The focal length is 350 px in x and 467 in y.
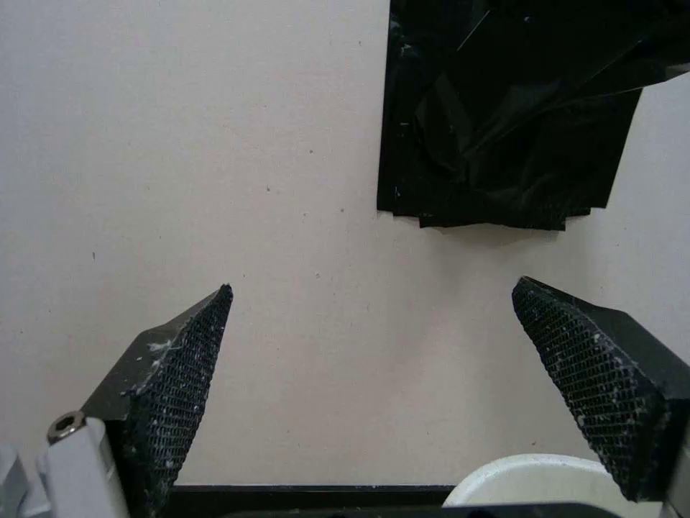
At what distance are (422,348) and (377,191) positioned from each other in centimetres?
19.5

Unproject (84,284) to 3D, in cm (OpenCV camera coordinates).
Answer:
(-39.2, 2.3, 51.9)

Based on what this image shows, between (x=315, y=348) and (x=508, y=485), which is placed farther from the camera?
(x=315, y=348)

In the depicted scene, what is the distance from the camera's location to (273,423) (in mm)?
562

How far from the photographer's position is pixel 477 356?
21.55 inches

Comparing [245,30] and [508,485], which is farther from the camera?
[245,30]

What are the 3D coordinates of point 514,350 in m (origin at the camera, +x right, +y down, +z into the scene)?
(0.264, 0.102, 0.547)

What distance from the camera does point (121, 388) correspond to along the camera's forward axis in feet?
0.264

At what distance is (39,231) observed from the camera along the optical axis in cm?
50.4

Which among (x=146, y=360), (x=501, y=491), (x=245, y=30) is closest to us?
(x=146, y=360)

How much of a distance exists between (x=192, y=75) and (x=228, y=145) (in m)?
0.083

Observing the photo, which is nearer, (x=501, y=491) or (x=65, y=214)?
(x=501, y=491)

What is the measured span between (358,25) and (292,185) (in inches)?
7.22

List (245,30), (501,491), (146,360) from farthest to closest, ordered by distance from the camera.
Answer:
(245,30)
(501,491)
(146,360)

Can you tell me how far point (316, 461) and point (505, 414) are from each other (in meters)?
0.313

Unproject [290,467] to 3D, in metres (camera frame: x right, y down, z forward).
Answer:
(-0.091, 0.252, 0.577)

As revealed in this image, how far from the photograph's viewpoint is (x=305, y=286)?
0.524 metres

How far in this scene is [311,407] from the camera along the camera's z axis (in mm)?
558

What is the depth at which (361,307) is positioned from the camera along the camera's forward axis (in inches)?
20.91

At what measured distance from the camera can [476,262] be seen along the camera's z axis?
52.2 cm

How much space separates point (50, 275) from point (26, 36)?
0.247m

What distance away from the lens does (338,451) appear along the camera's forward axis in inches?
22.54

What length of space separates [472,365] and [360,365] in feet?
0.579
